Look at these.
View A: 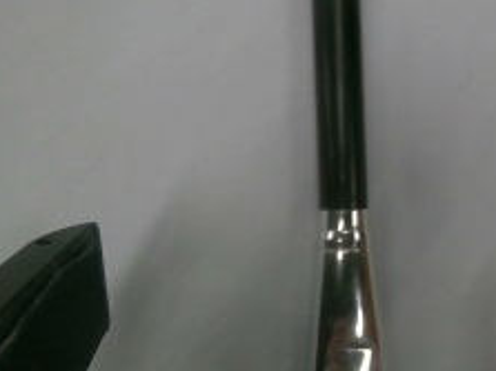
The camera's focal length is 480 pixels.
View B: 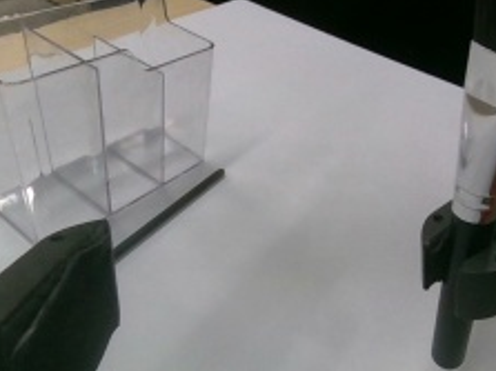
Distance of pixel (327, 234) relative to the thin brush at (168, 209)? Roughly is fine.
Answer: 100 mm
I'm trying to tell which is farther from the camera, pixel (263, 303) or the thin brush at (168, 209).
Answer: the thin brush at (168, 209)
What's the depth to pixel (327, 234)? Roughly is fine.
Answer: 301 mm
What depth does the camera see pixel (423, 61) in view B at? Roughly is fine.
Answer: 789 mm
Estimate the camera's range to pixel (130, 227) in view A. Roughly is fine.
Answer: 125 mm
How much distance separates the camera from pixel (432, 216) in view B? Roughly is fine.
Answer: 147 mm
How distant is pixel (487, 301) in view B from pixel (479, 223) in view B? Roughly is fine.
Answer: 23 mm
